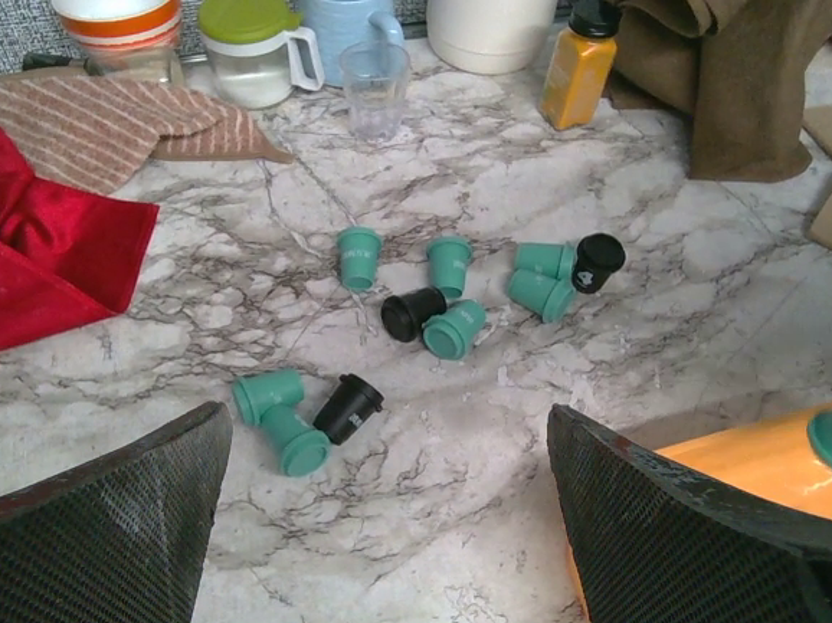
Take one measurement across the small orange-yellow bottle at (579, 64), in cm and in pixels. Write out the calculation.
Real span ≈ 5.2 cm
Edges: (553, 57), (609, 72)
Span in the image = √((609 − 553)² + (72 − 57)²) = 58 px
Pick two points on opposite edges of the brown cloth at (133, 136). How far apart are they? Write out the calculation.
Real span ≈ 8.6 cm
Edges: (130, 177), (138, 81)
Span in the image = √((138 − 130)² + (177 − 81)²) = 96 px
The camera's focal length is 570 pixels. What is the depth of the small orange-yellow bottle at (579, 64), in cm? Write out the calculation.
Depth = focal length × real span ÷ span in the image = 570 × 5.2 ÷ 58 = 51.1 cm
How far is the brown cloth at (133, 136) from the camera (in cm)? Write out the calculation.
Depth = focal length × real span ÷ span in the image = 570 × 8.6 ÷ 96 = 51.1 cm
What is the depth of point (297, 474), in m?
0.357
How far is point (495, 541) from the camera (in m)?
0.350
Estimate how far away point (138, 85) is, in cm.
49.4
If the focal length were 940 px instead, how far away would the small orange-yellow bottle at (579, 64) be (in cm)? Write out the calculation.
Depth = focal length × real span ÷ span in the image = 940 × 5.2 ÷ 58 = 84.3 cm
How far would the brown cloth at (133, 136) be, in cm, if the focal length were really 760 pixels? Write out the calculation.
Depth = focal length × real span ÷ span in the image = 760 × 8.6 ÷ 96 = 68.1 cm
